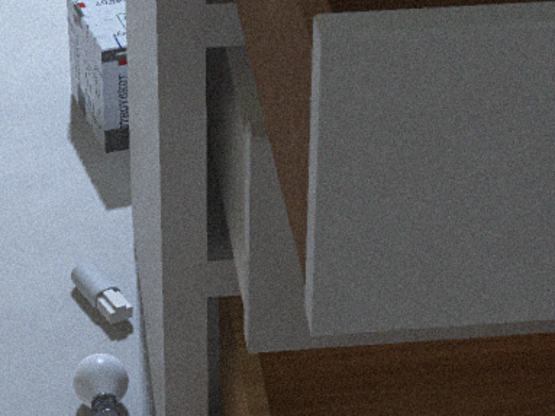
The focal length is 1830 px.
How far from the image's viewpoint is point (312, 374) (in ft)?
2.662

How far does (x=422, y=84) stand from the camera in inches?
17.71

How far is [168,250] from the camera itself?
704mm

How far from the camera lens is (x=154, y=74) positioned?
0.680 meters

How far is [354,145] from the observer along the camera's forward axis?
457mm

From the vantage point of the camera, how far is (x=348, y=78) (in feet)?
1.463

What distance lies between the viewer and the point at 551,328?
673 millimetres

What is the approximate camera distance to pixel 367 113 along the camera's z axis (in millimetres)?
452

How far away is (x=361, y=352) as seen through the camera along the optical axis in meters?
0.808
